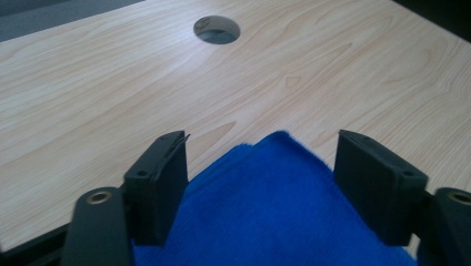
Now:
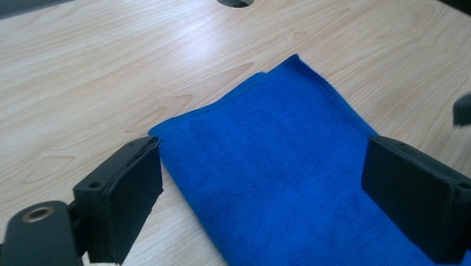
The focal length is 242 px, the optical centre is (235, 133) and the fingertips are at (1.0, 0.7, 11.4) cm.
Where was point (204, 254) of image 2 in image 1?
out of view
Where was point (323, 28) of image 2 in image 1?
[321, 70]
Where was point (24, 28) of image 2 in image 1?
out of view
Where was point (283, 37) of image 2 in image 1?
[274, 84]
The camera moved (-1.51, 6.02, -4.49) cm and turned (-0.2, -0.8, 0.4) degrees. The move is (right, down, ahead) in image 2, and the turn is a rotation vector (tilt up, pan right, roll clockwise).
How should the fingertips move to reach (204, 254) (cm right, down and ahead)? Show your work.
Match in image 1: out of view, so can't triangulate
Depth ≈ 14.4 cm
Right of the camera = (x - centre x) · depth / focal length = (204 - 235) · 14.4 / 242 = -1.8 cm
Down from the camera = (y - centre y) · depth / focal length = (254 - 133) · 14.4 / 242 = 7.2 cm
From the fingertips = (right, down, depth) - fingertips = (-1.8, 7.2, 14.4) - (1.0, 0.7, 11.4) = (-2.8, 6.5, 3.0) cm
If I closed now, would that point be between the fingertips? no
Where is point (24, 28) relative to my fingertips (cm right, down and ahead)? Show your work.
Match in image 1: out of view, so can't triangulate
Depth ≈ 23.4 cm
Right of the camera ≈ -20.6 cm
Down from the camera ≈ -10.3 cm
From the fingertips = (right, down, depth) - fingertips = (-20.6, -10.3, 23.4) - (1.0, 0.7, 11.4) = (-21.6, -11.0, 12.0) cm
If I closed now, would that point be between the fingertips? no
